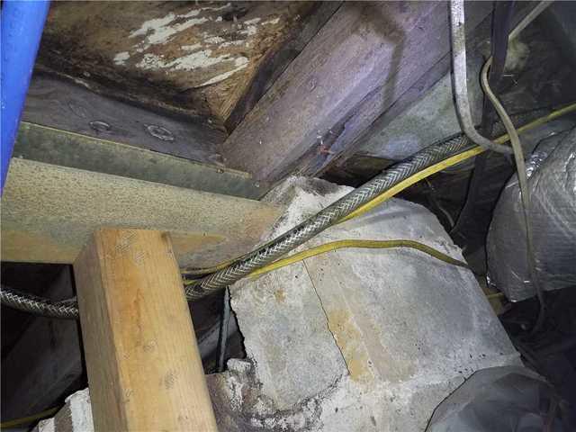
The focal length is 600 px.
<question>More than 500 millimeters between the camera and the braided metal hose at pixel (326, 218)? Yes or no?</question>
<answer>Yes</answer>
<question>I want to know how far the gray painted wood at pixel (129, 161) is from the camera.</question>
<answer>805 millimeters</answer>
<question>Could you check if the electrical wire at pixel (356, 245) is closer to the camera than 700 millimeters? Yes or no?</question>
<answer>No</answer>
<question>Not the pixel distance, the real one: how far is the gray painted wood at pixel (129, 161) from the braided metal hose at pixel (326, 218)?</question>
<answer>296 millimeters</answer>
